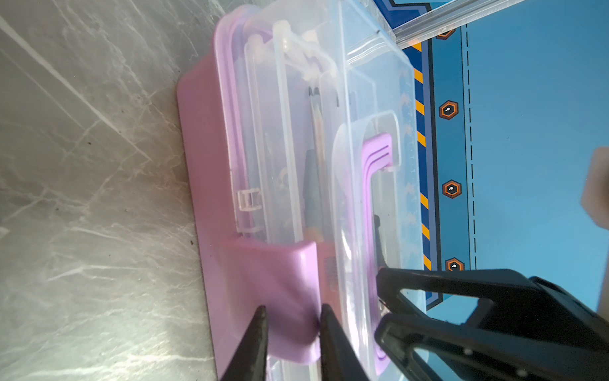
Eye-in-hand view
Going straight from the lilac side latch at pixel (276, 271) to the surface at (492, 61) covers 730 mm.
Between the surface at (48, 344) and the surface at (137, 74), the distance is 148 mm.
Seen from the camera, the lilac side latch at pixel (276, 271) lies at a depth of 94 mm.
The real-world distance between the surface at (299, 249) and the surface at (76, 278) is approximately 125 mm.
